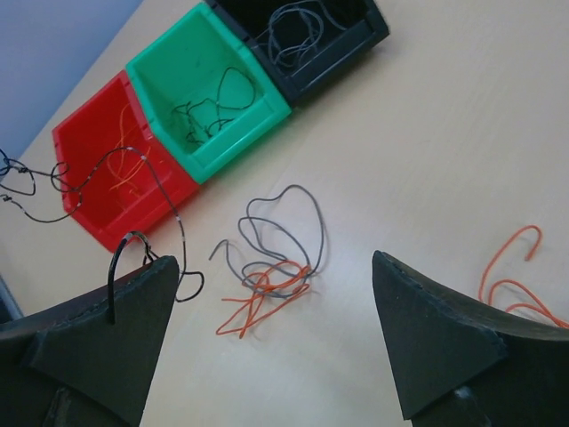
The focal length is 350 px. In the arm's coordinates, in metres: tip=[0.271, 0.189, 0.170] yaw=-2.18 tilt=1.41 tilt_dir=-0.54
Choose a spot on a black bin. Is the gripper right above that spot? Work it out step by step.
Black bin: pixel (300, 40)
Going straight down, the gripper lands at: (357, 328)
Error right in the picture ≈ -0.023 m
Error up in the picture ≈ 0.329 m
Picture right, in the arm's axes = (cos(yaw), sin(yaw)) = (cos(-2.18), sin(-2.18)) = (-0.572, -0.820)
Picture up, in the arm's axes = (-sin(yaw), cos(yaw)) = (0.820, -0.572)
Move = error right × picture right + error up × picture up = -0.023 × (-0.572, -0.820) + 0.329 × (0.820, -0.572) = (0.283, -0.169) m
Goal = tip + move = (0.271, 0.189) + (0.283, -0.169) = (0.554, 0.020) m
Distance to move = √(0.283² + (-0.169)²) = 0.330 m
Lined up (within 0.02 m)? 0.330 ≥ 0.02, so no
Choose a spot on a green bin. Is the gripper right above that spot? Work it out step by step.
Green bin: pixel (210, 101)
Going straight down, the gripper lands at: (357, 328)
Error right in the picture ≈ -0.149 m
Error up in the picture ≈ 0.287 m
Picture right, in the arm's axes = (cos(yaw), sin(yaw)) = (cos(-2.18), sin(-2.18)) = (-0.572, -0.820)
Picture up, in the arm's axes = (-sin(yaw), cos(yaw)) = (0.820, -0.572)
Move = error right × picture right + error up × picture up = -0.149 × (-0.572, -0.820) + 0.287 × (0.820, -0.572) = (0.321, -0.042) m
Goal = tip + move = (0.271, 0.189) + (0.321, -0.042) = (0.592, 0.147) m
Distance to move = √(0.321² + (-0.042)²) = 0.324 m
Lined up (within 0.02 m)? 0.324 ≥ 0.02, so no
